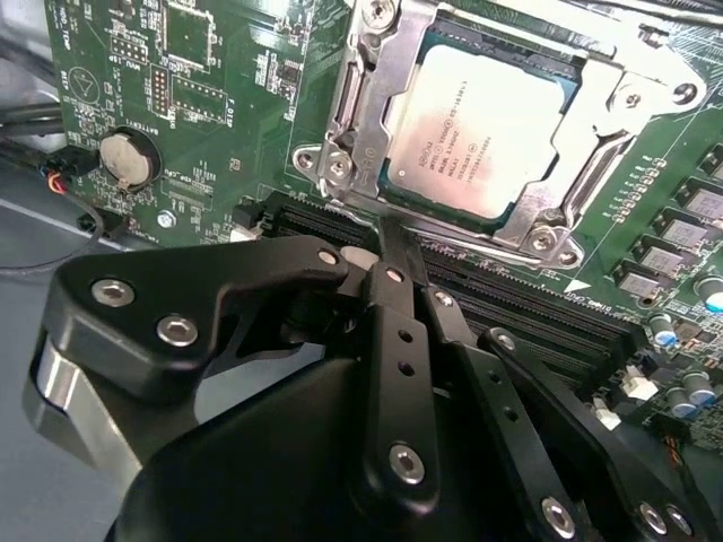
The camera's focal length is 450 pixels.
Prompt: Does the width of the cpu @ x=482, y=129 exceed 8 centimetres? Reply YES or NO.
Response: NO

Prompt: How far is the cpu @ x=482, y=129 from where the picture was taken (centimetres)? Digits only.
Response: 12.6

Prompt: distance from camera to the motherboard @ x=171, y=80 (centimetres)? Digits only.
Response: 15.0

